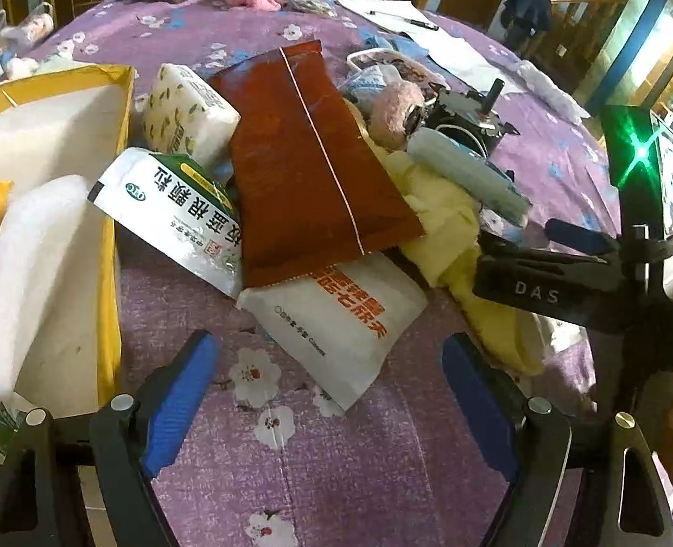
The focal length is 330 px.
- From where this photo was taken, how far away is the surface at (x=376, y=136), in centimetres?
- 18.8 centimetres or so.
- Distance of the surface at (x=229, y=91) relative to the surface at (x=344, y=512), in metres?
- approx 0.224 metres
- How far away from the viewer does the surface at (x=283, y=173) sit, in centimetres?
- Estimated at 15.4 centimetres.
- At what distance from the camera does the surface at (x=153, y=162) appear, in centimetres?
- It's roughly 11.6 centimetres from the lens.
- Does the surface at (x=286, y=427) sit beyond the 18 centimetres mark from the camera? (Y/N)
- N
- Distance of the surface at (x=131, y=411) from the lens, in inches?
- Looks like 2.7 inches.
